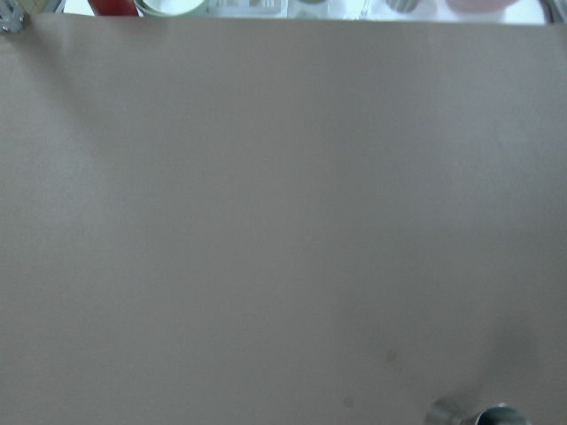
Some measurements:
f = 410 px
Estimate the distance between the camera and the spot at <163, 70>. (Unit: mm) Approximately 593 millimetres.
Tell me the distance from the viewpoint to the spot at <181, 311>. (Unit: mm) Approximately 459 millimetres.
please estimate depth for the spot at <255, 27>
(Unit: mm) Approximately 643 millimetres.
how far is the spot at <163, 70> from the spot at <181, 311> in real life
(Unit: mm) Approximately 348 millimetres.
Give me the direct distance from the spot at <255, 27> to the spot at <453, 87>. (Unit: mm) Approximately 317 millimetres.
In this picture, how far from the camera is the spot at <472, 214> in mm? Approximately 535 millimetres.
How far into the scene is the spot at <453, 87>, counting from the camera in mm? Approximately 621 millimetres.
